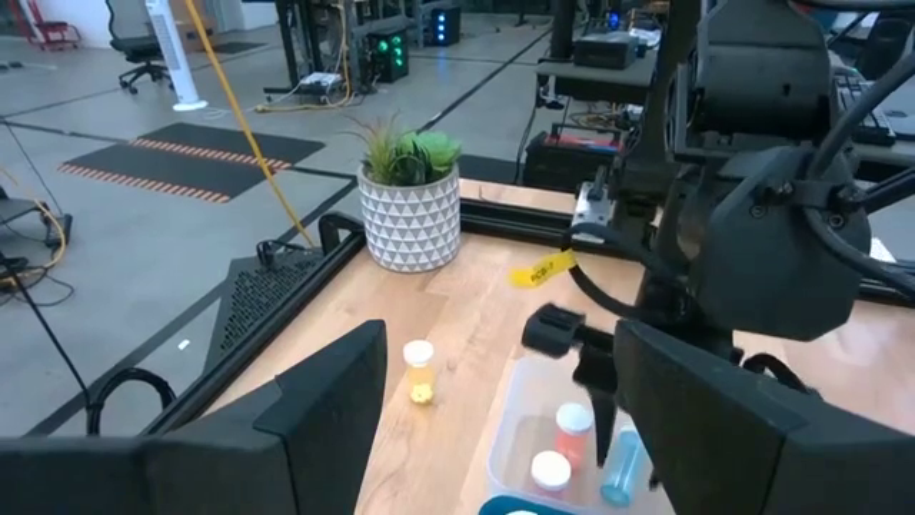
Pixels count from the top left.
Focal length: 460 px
- Tell me how far into the scene the white cap seen at (551, 469) sits, measured from the camera.
[A] 31.6 centimetres [B] 15.2 centimetres [C] 7.3 centimetres
- A
- sideways + vertical offset from gripper axis to the white cap seen at (551, 469)
[A] 5.1 centimetres to the left, then 18.7 centimetres down [B] 5.1 centimetres to the left, then 18.7 centimetres up [C] 5.1 centimetres to the right, then 18.7 centimetres down [D] 5.1 centimetres to the right, then 18.7 centimetres up
- C
